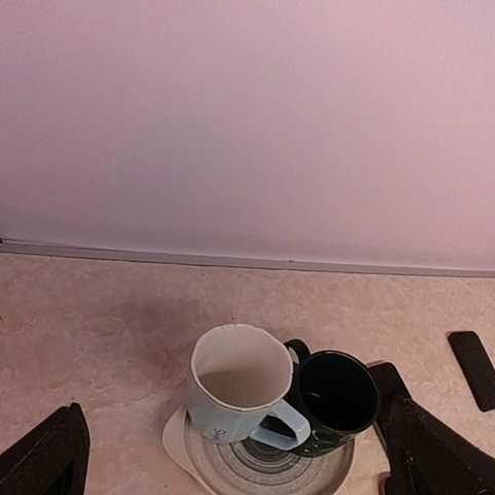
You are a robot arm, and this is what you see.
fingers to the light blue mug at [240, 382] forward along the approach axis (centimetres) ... 17.6
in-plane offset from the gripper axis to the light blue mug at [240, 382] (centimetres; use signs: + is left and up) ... (-0.9, -16.9)
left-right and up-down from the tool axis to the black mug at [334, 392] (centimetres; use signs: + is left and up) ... (-10.8, -20.3)
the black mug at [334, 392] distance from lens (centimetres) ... 35.1
